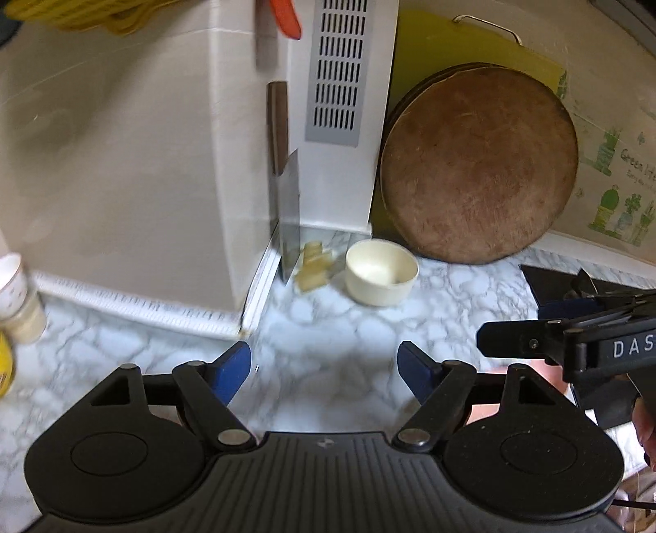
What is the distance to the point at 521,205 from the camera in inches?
18.07

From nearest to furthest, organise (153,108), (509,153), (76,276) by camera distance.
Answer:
1. (153,108)
2. (76,276)
3. (509,153)

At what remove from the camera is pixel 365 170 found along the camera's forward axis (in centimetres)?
46.0

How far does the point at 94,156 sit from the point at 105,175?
2.3cm

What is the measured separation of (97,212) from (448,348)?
0.482 meters

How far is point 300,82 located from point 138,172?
270 mm

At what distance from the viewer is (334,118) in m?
0.410

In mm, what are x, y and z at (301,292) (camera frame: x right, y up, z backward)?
(-35, -30, -478)

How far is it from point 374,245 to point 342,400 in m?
0.256

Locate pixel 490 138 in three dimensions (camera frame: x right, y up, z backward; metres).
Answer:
(0.252, 0.205, -0.387)

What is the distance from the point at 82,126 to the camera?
19.6cm

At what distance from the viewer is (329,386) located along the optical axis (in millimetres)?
357

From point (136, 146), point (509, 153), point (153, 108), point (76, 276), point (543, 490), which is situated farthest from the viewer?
point (509, 153)

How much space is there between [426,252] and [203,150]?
44.2cm

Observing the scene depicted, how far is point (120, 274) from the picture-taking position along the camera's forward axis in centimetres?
31.9

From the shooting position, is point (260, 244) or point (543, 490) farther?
point (260, 244)

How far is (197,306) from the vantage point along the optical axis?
339 mm

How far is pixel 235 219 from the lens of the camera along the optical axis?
286mm

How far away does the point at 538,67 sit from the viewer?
359mm

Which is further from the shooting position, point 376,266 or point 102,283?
point 376,266

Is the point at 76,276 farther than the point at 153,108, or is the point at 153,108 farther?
the point at 76,276

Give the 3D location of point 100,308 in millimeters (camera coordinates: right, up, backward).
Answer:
(-311, -49, -342)

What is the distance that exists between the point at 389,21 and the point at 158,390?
0.462m
